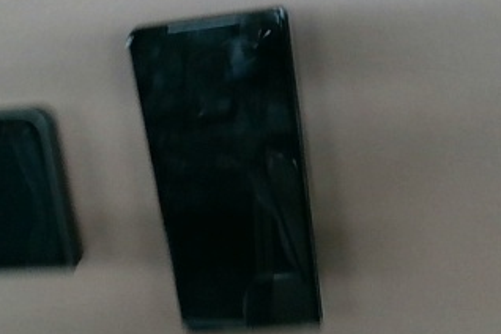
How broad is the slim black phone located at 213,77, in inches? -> 2.7 in
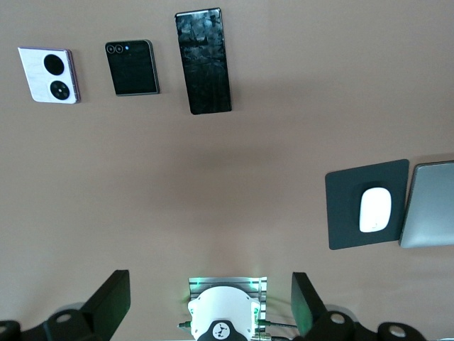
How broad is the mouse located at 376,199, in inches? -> 2.4 in
